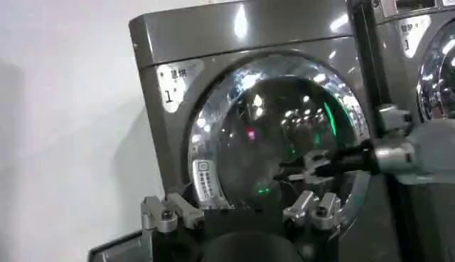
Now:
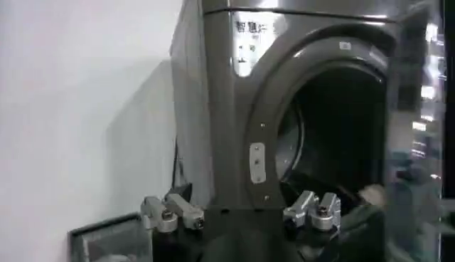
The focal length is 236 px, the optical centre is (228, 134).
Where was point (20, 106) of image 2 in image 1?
[41, 152]
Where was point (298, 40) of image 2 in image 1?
[213, 77]
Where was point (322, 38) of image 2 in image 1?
[236, 69]
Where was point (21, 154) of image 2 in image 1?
[46, 191]
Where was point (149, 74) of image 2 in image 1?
[141, 107]
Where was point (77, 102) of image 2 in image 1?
[84, 141]
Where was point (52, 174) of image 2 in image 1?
[72, 204]
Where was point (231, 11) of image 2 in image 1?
[156, 66]
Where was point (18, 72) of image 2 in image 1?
[37, 125]
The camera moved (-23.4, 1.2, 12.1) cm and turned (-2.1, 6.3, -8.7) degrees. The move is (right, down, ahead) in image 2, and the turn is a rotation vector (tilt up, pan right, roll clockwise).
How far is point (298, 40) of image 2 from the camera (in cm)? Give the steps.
In image 1: (213, 77)
Lens distortion: small
With the camera's turn undone = (213, 77) rotated by (2.1, -6.3, 8.7) degrees = (196, 63)
Shift in x = 196 - 298 = -102 px
Pixels from centre = 196 - 228 = -32 px
Depth = (focal length * move right - pixels from centre * move ahead) / shift = (236 * (-23.4) - (-32) * 12.1) / (-102) = (-5522.4 - (-387.2)) / (-102) = -5135.2 / (-102) = 50.3 cm
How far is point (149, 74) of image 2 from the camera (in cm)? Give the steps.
In image 1: (141, 107)
Lens distortion: small
With the camera's turn undone = (141, 107) rotated by (2.1, -6.3, 8.7) degrees = (116, 81)
Shift in x = 116 - 149 = -33 px
Pixels from centre = 116 - 228 = -112 px
Depth = (focal length * move right - pixels from centre * move ahead) / shift = (236 * (-23.4) - (-112) * 12.1) / (-33) = (-5522.4 - (-1355.2)) / (-33) = -4167.2 / (-33) = 126.3 cm
